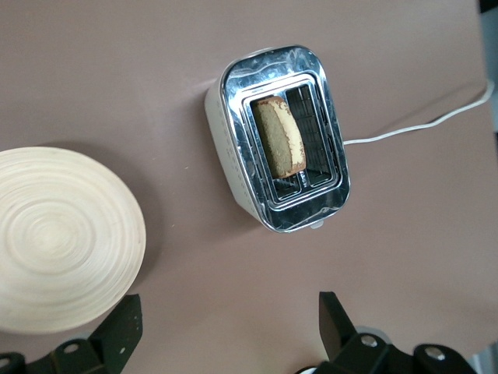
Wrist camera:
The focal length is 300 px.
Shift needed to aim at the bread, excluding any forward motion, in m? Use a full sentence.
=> For the TCP to aim directly at the bread, the required in-plane correction is 0.044 metres right and 0.116 metres up.
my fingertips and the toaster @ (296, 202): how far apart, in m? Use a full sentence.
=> The Euclidean distance from the gripper fingertips to the toaster is 0.275 metres.
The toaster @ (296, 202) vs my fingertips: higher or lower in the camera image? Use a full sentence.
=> In the camera image, the toaster @ (296, 202) appears higher than the fingertips.
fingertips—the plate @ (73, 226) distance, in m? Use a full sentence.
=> The gap between the jaw tips and the plate is about 0.429 metres.
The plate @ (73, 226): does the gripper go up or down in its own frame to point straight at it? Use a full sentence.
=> For pointing at the plate @ (73, 226), the required vertical shift in gripper coordinates is down.
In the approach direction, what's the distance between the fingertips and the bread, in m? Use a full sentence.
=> In the gripper's forward direction, the gap from the tips to the bread measures 0.227 metres.
